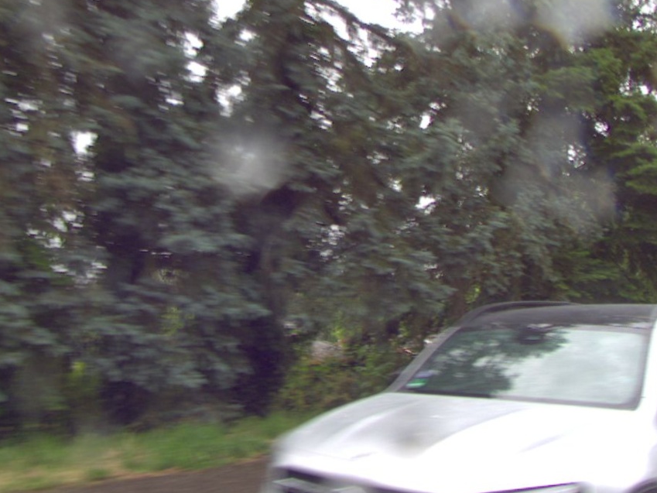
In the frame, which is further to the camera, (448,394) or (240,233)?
(240,233)

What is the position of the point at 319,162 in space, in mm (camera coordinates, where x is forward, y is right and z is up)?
(9713, -136, 984)

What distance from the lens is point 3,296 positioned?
714cm

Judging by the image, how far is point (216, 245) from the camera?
8179 mm

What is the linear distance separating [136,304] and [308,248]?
2.59 meters

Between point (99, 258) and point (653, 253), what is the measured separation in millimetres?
10696

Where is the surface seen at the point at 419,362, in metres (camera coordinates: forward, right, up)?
(5.05, 0.57, -0.72)

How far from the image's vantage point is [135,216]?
26.8ft

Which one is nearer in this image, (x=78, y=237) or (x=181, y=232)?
(x=181, y=232)

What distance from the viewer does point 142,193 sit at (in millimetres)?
8478

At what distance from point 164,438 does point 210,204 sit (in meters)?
2.51

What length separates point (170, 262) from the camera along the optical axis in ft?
28.5

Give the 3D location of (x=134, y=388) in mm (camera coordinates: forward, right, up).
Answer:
(8790, -2290, -1611)

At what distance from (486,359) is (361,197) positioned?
4514mm

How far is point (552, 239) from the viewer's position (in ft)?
42.7

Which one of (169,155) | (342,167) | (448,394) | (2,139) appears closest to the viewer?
(448,394)

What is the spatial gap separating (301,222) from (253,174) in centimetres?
84

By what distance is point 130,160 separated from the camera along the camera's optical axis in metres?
8.72

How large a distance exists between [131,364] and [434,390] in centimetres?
427

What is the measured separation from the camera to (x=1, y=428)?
7.70 meters

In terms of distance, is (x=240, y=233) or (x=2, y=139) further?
(x=240, y=233)

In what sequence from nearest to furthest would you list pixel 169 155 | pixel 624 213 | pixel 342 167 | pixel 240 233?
pixel 169 155 < pixel 240 233 < pixel 342 167 < pixel 624 213

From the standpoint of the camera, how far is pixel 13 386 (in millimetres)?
7966
